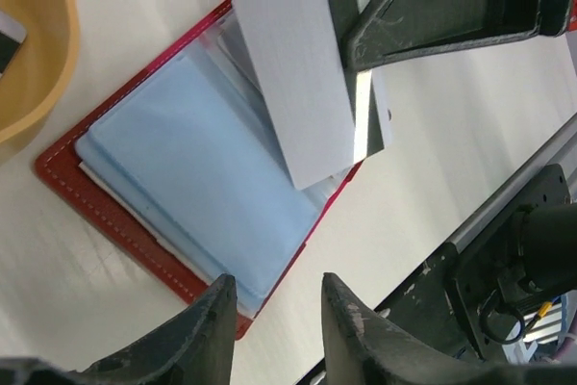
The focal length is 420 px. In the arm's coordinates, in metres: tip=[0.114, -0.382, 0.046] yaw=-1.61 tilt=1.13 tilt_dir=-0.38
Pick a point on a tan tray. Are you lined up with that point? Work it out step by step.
Tan tray: at (35, 81)
Going straight down, the gripper lands at: (228, 285)
Offset right in the picture ≈ -0.079 m
Offset up in the picture ≈ 0.065 m
Picture right, in the arm's axes = (cos(yaw), sin(yaw)) = (cos(-1.61), sin(-1.61)) = (-0.039, -0.999)
Picture up, in the arm's axes = (-sin(yaw), cos(yaw)) = (0.999, -0.039)
Move = offset right · picture right + offset up · picture up = -0.079 · (-0.039, -0.999) + 0.065 · (0.999, -0.039) = (0.068, 0.076) m
Goal = tip + move = (0.114, -0.382) + (0.068, 0.076) = (0.182, -0.306) m
Distance to move = √(0.068² + 0.076²) = 0.102 m
Lined up (within 0.02 m)? 0.102 ≥ 0.02, so no
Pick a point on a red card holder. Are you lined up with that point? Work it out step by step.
Red card holder: at (57, 163)
Going straight down, the gripper lands at: (228, 285)
Offset right in the picture ≈ -0.070 m
Offset up in the picture ≈ 0.041 m
Picture right, in the arm's axes = (cos(yaw), sin(yaw)) = (cos(-1.61), sin(-1.61)) = (-0.039, -0.999)
Picture up, in the arm's axes = (-sin(yaw), cos(yaw)) = (0.999, -0.039)
Move = offset right · picture right + offset up · picture up = -0.070 · (-0.039, -0.999) + 0.041 · (0.999, -0.039) = (0.044, 0.068) m
Goal = tip + move = (0.114, -0.382) + (0.044, 0.068) = (0.158, -0.314) m
Distance to move = √(0.044² + 0.068²) = 0.081 m
Lined up (within 0.02 m)? 0.081 ≥ 0.02, so no
